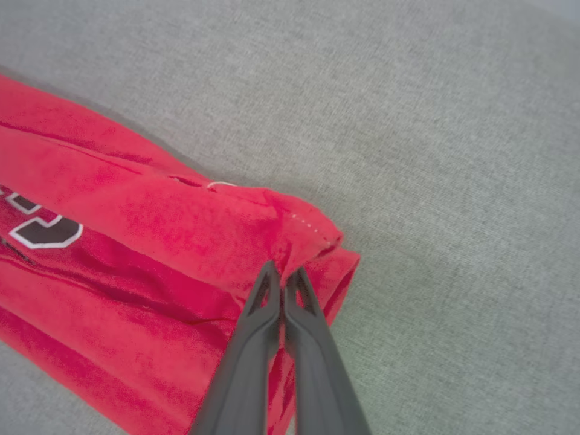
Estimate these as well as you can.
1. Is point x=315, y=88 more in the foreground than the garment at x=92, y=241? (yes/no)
No.
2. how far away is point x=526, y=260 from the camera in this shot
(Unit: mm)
165 mm.
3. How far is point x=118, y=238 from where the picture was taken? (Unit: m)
0.143 m.
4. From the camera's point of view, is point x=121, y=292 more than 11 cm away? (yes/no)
Yes.
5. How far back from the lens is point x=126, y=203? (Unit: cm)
14.1 cm.
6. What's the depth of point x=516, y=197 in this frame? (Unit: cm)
17.3 cm.
